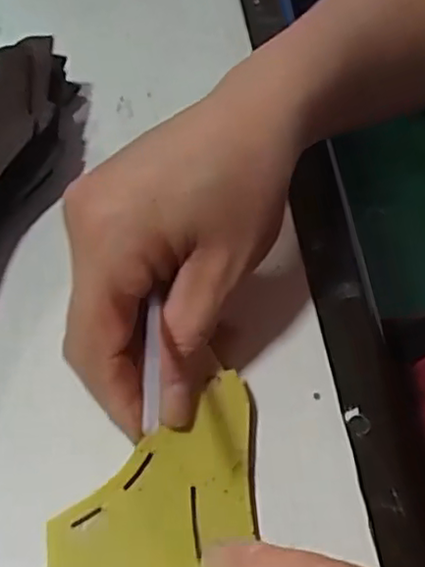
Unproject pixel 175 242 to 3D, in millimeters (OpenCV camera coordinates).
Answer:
(-12, -13, 206)

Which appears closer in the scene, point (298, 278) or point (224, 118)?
point (224, 118)

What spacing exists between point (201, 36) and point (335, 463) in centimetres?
25.6

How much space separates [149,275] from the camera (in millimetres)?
208

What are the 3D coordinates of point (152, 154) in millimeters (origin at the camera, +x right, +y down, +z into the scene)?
(-20, -44, 214)

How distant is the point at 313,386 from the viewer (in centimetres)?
25.5

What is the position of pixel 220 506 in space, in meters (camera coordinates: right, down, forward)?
(0.003, 0.076, 0.226)

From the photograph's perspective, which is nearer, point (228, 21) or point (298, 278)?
point (298, 278)

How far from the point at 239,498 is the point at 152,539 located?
0.106ft

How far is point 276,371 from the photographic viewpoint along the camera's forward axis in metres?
0.26

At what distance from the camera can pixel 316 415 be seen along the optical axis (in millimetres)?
250

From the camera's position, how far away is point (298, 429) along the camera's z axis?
0.812 ft

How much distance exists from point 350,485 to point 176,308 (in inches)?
3.60

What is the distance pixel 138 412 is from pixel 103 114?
17.6cm

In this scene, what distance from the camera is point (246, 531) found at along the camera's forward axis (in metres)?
0.22

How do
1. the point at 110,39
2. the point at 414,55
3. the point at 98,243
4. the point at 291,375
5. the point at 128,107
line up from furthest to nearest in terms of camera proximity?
the point at 110,39 > the point at 128,107 > the point at 414,55 > the point at 291,375 > the point at 98,243

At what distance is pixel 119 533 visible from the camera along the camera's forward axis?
0.22m

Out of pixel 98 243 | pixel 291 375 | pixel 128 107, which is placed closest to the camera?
pixel 98 243

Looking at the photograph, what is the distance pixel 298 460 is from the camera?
9.51 inches

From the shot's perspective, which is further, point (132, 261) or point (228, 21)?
point (228, 21)

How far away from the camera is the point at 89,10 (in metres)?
0.39

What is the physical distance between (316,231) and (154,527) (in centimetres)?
14.8

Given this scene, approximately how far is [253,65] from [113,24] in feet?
0.56
